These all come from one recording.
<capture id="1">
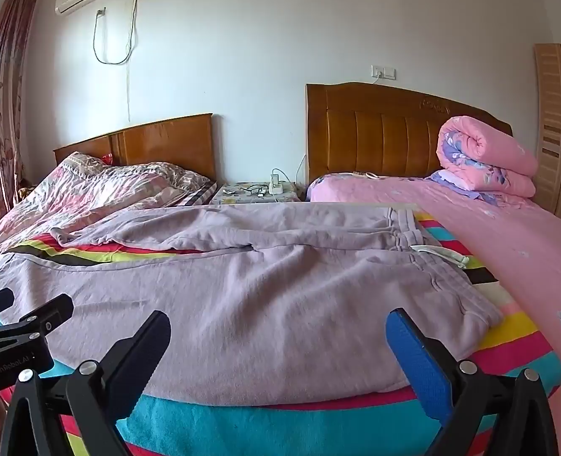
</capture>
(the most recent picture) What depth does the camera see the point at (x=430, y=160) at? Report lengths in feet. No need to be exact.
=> 5 feet
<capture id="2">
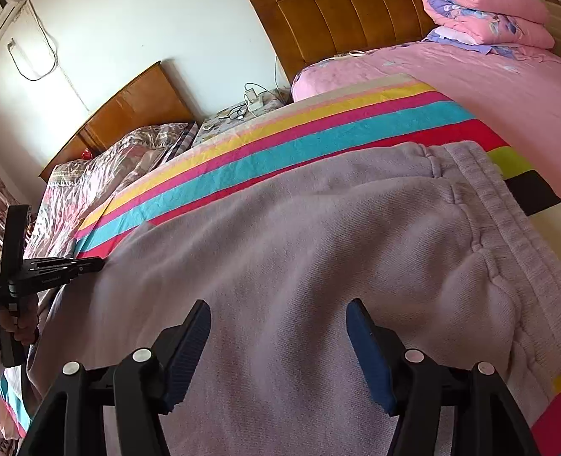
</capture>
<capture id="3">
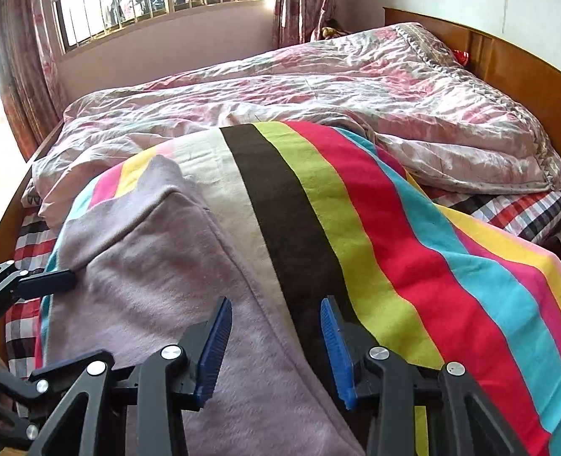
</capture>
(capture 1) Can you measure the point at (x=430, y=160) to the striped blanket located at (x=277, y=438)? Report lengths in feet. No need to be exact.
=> 6 feet
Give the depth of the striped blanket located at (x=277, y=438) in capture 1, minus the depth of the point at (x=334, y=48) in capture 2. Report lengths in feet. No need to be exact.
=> -3 feet
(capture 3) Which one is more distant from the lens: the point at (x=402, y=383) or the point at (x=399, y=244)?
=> the point at (x=399, y=244)
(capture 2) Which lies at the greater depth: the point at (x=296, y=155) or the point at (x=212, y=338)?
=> the point at (x=296, y=155)
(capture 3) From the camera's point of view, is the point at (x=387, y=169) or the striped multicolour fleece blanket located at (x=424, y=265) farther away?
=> the point at (x=387, y=169)
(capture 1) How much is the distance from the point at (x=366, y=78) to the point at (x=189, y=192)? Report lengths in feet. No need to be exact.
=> 4 feet
